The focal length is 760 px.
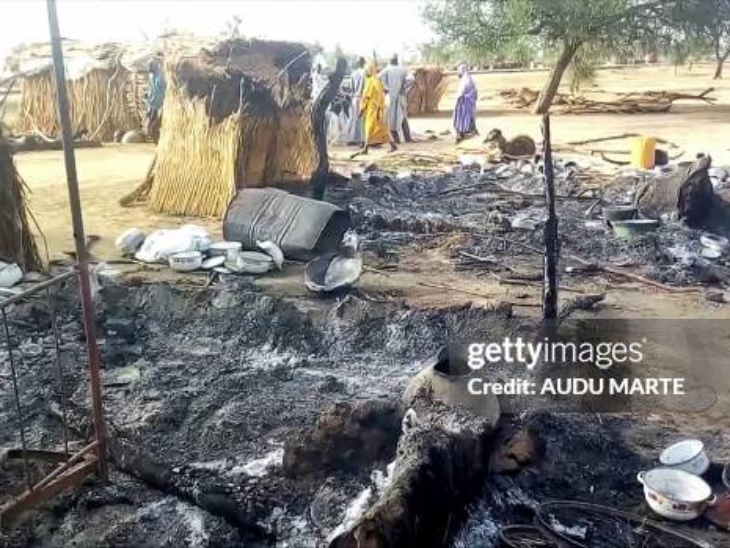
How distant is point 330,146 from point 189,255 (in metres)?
8.20

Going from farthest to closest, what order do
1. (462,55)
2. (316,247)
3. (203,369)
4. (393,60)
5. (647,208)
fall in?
(462,55)
(393,60)
(647,208)
(316,247)
(203,369)

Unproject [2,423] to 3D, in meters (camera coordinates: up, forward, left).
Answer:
(-0.76, 3.85, 1.85)

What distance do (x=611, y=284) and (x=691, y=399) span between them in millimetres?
1928

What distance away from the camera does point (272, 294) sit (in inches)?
223

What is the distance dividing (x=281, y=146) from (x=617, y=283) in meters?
4.51

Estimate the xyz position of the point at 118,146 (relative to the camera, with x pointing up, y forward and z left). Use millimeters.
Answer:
(2449, 14555, 4747)

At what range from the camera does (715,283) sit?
19.7ft

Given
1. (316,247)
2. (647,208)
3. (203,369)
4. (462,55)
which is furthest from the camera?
(462,55)

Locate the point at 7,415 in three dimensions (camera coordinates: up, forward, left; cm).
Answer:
(-73, 393, 186)

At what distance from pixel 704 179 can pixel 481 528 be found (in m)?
5.93

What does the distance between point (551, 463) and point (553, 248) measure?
4.67 ft

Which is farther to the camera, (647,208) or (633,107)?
(633,107)

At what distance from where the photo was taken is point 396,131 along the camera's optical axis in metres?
14.6

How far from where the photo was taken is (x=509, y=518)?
121 inches

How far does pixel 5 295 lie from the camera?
537cm

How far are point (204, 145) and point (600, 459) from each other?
20.4ft

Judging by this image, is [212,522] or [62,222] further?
[62,222]

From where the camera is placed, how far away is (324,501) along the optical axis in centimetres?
302

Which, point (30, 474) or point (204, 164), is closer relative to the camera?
point (30, 474)

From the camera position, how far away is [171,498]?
318 cm

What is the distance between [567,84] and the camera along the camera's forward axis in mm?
21346

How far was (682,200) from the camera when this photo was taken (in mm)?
7749
